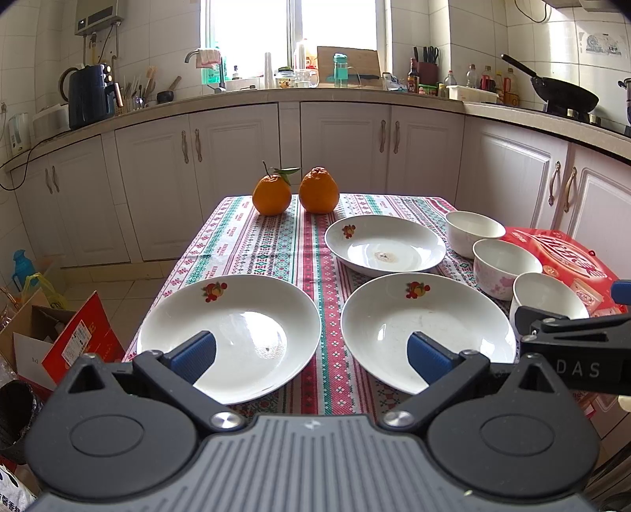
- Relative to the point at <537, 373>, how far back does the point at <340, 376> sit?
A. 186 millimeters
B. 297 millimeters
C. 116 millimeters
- A
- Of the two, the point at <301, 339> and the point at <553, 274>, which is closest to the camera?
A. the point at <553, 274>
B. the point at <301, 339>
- B
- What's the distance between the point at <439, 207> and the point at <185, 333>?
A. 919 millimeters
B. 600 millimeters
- B
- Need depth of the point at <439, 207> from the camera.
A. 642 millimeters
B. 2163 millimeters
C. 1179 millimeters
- A
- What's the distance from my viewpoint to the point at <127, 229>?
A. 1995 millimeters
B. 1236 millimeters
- B
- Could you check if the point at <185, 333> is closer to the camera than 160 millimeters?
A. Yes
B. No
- B
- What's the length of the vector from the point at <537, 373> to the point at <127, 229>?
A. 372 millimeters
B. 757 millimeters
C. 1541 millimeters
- C
